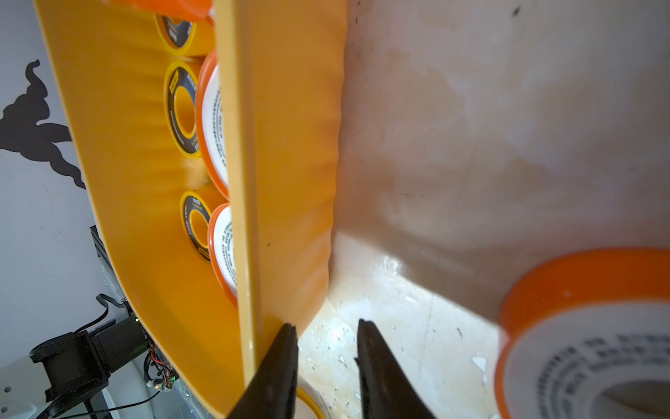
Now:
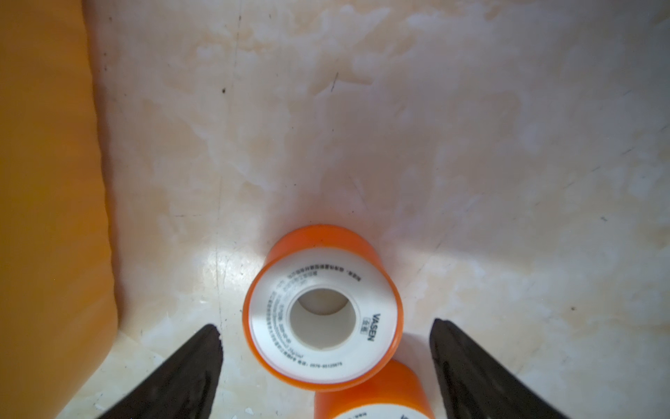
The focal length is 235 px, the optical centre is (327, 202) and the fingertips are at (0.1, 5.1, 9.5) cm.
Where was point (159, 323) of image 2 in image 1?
[358, 301]
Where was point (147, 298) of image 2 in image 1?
[352, 272]
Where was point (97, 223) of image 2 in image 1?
[327, 194]
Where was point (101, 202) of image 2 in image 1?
[333, 170]
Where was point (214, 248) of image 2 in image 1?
[439, 241]
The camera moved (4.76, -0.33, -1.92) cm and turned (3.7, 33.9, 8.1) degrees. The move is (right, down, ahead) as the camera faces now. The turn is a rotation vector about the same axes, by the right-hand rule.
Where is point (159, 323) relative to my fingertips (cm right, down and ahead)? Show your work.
Same point in image 1: (358, 301)
Lens distortion: small
Without the rotation = (358, 301) rotated by (-3.7, -33.9, -8.1) degrees = (227, 334)
Shift in x = 227 - 159 = 68 px
Pixels from centre = 227 - 327 = -100 px
Depth = (focal length * move right - pixels from centre * move ahead) / shift = (235 * 4.76 - (-100) * (-1.92)) / 68 = (1118.6 - 192) / 68 = 926.6 / 68 = 13.6 cm
Right of the camera ~ -9.7 cm
Down from the camera ~ 6.5 cm
Offset = (right, down, depth) - fingertips = (-9.7, 6.5, 13.6) - (0.1, 5.1, 9.5) = (-9.8, 1.4, 4.1) cm
Would the fingertips close on that exact spot? no
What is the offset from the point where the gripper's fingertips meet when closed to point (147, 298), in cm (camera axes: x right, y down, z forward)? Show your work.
Same point in image 1: (352, 272)
Lens distortion: small
Without the rotation = (352, 272) rotated by (-3.7, -33.9, -8.1) degrees = (215, 304)
Shift in x = 215 - 147 = 68 px
Pixels from centre = 215 - 327 = -112 px
Depth = (focal length * move right - pixels from centre * move ahead) / shift = (235 * 4.76 - (-112) * (-1.92)) / 68 = (1118.6 - 215.04) / 68 = 903.56 / 68 = 13.3 cm
Right of the camera ~ -10.2 cm
Down from the camera ~ 5.1 cm
Offset = (right, down, depth) - fingertips = (-10.2, 5.1, 13.3) - (0.1, 5.1, 9.5) = (-10.3, 0.0, 3.8) cm
Would the fingertips close on that exact spot? no
